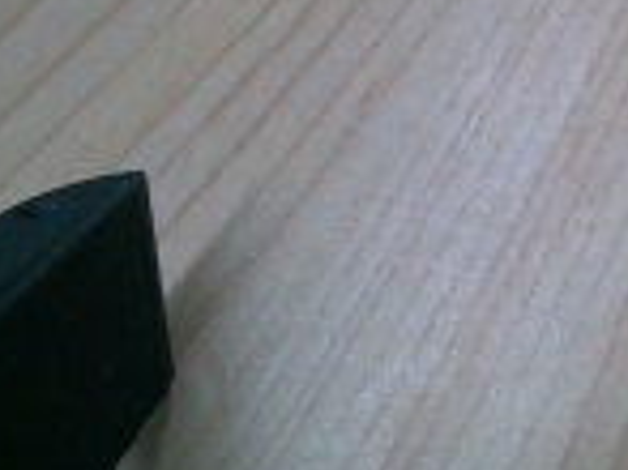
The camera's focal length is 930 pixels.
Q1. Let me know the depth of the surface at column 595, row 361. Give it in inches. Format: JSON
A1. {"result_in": 3.1}

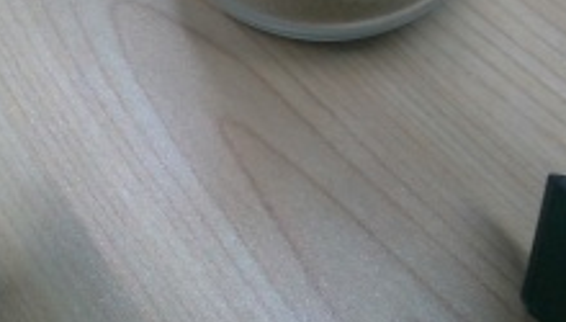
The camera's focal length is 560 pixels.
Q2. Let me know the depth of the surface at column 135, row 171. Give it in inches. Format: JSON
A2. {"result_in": 4.2}

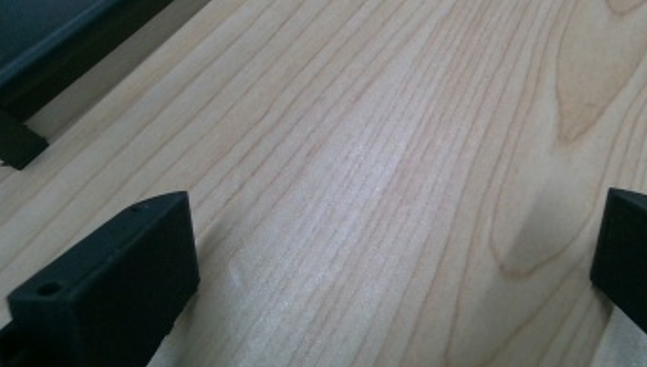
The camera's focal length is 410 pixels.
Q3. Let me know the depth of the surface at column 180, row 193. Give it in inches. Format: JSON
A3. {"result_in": 2.8}

